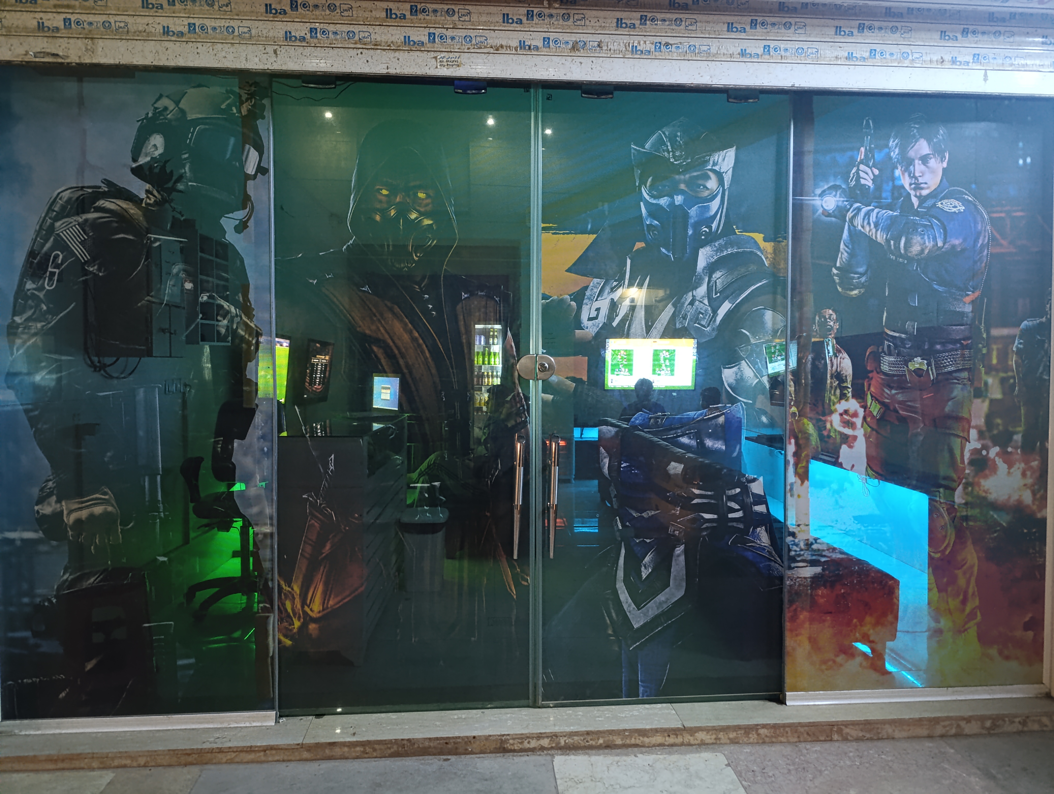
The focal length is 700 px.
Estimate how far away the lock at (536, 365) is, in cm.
266.0
